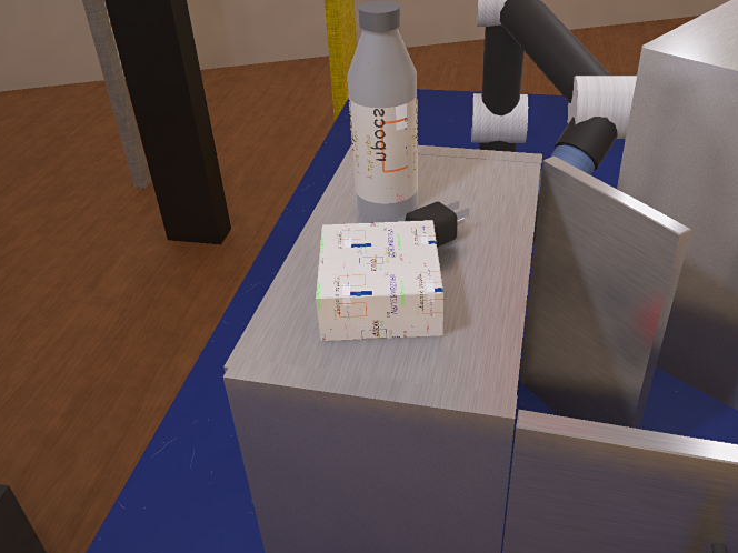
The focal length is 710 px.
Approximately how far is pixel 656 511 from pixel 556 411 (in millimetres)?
370

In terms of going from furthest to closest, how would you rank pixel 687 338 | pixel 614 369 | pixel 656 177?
pixel 687 338 → pixel 656 177 → pixel 614 369

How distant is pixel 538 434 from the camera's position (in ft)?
1.311

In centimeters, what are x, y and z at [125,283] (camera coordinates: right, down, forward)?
(-74.5, 2.1, 220.2)

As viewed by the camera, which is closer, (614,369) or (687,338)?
(614,369)

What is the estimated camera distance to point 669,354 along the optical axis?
2.654 feet

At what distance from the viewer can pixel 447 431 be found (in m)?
0.424

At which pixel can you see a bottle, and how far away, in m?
[384,116], 0.524 m

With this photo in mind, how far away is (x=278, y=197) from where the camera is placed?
2.575 m

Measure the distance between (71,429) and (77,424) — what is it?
0.016 m

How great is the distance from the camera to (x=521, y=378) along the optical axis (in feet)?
2.677

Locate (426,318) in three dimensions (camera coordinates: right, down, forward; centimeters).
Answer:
(3.7, 2.7, 45.4)

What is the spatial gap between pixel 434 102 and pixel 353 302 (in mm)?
1102

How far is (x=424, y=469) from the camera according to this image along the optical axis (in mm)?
451

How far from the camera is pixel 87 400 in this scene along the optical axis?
1.817 meters

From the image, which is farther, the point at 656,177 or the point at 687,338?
the point at 687,338

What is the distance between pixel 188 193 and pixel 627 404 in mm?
1810

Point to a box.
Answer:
(379, 281)

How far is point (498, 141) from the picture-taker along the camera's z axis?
1039mm
